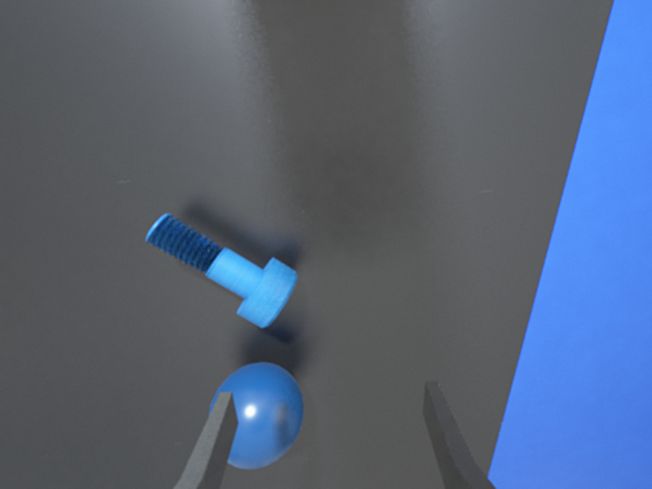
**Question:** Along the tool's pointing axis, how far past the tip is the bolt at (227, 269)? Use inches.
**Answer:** Approx. 3 in

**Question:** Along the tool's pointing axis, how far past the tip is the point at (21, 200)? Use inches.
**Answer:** Approx. 4 in

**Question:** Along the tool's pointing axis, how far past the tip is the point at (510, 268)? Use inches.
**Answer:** Approx. 4 in

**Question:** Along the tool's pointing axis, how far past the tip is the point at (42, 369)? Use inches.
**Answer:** Approx. 4 in

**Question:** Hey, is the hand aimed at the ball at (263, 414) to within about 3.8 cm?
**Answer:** No

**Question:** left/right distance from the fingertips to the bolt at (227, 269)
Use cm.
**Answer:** Left: 6 cm

